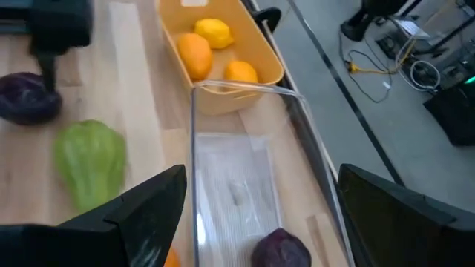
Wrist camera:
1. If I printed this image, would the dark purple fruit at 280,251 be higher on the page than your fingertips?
No
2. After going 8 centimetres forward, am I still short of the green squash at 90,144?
Yes
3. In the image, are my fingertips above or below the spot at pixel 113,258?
Above
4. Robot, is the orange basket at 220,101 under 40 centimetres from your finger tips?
Yes
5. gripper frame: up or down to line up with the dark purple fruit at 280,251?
Down
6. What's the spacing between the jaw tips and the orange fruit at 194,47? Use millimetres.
313 millimetres
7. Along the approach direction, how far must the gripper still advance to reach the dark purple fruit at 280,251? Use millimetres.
107 millimetres
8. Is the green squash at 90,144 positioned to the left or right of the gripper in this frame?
Left
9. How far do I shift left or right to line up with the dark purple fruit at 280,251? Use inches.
Right by 1.3 inches
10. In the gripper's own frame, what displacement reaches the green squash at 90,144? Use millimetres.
Left by 170 millimetres; down by 42 millimetres; forward by 139 millimetres
